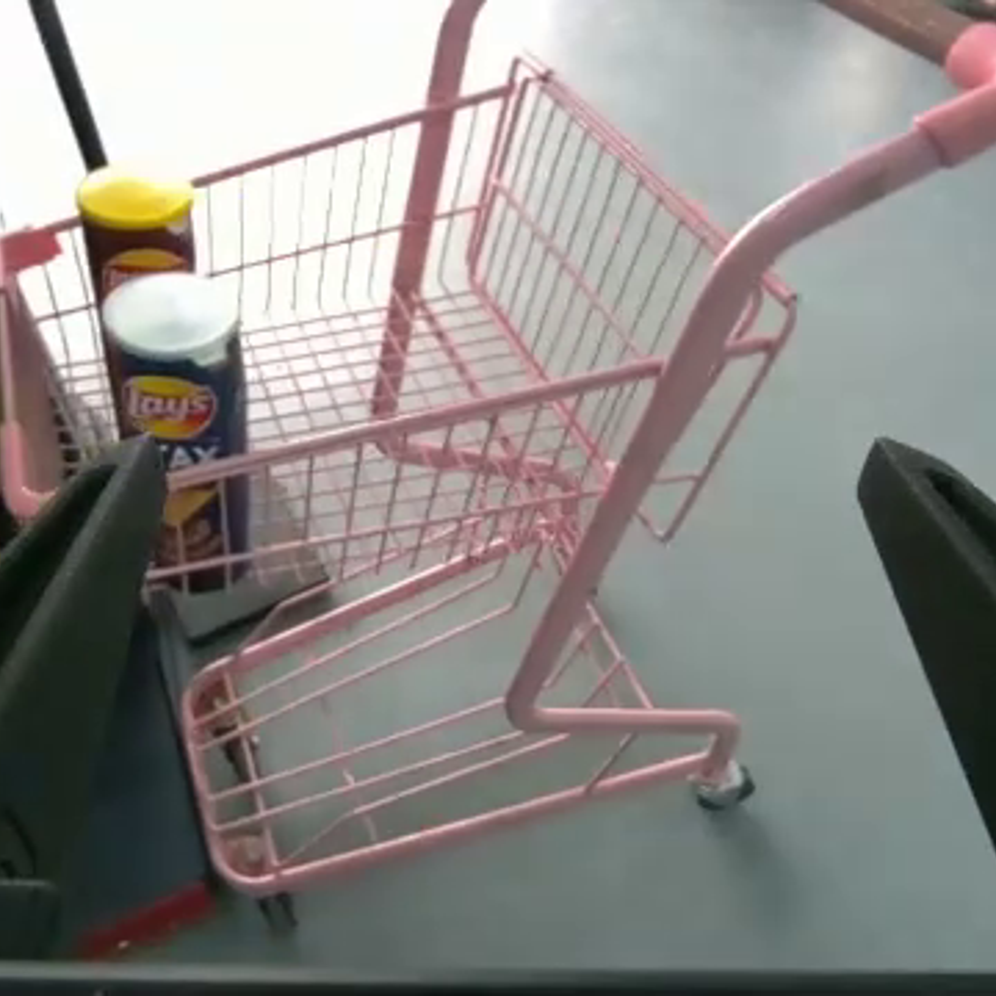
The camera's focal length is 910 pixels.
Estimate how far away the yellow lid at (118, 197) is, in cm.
53.2
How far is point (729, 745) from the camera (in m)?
1.014
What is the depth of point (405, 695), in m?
1.240
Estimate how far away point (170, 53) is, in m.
2.592
